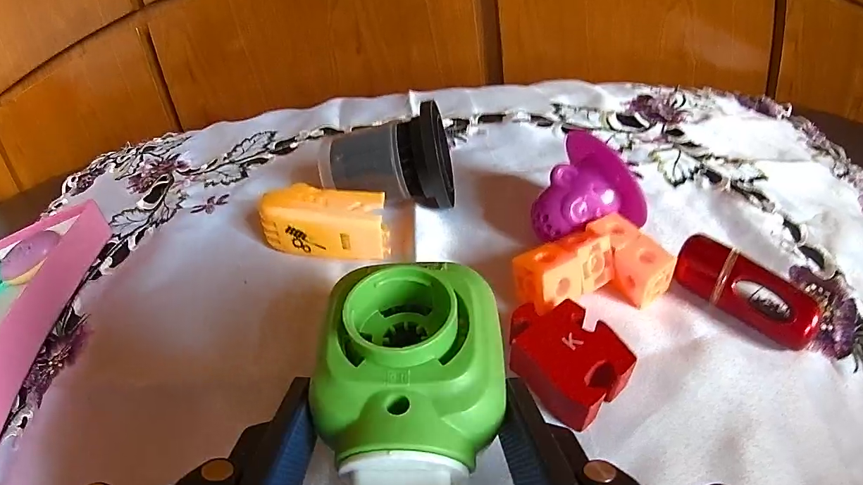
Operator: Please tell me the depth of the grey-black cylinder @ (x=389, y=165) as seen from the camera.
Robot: 20.7 centimetres.
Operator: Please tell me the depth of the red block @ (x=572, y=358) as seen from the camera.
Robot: 13.1 centimetres.
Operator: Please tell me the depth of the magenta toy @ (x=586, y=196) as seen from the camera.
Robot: 17.7 centimetres.
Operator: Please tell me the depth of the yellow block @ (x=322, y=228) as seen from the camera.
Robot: 19.6 centimetres.
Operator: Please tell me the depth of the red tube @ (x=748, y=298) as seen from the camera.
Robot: 13.4 centimetres.
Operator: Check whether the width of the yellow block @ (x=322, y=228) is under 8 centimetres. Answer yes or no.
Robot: Yes.
